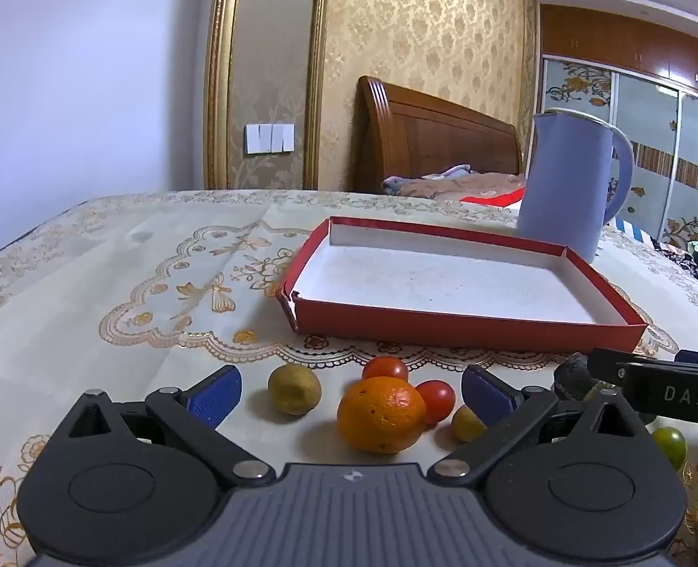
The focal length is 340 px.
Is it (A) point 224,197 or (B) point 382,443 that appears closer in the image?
(B) point 382,443

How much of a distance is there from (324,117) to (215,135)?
0.447 metres

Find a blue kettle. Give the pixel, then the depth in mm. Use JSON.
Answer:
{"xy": [568, 182], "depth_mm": 412}

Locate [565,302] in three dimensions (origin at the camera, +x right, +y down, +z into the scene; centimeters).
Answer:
(23.1, 2.0, 31.4)

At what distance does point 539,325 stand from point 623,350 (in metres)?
0.112

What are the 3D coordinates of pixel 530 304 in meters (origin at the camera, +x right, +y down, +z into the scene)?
(0.180, 0.020, 0.307)

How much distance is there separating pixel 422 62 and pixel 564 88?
246.3 centimetres

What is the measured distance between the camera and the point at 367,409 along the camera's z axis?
14.5 cm

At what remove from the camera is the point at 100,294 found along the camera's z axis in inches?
10.67

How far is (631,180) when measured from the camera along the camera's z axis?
0.412 metres

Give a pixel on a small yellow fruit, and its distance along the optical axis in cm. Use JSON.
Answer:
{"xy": [465, 423], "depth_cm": 16.2}

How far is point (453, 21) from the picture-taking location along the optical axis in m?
1.411

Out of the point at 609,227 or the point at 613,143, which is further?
the point at 609,227

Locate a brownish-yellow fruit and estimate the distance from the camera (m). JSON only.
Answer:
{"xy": [293, 388], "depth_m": 0.173}

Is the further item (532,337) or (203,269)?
(203,269)

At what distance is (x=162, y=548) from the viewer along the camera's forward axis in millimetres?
35

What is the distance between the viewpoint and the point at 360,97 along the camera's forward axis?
1.188 meters

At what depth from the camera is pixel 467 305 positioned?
0.300 metres

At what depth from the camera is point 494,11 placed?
1.661m

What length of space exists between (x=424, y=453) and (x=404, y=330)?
93 mm

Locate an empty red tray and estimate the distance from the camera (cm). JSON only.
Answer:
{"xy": [465, 325], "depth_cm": 22.6}
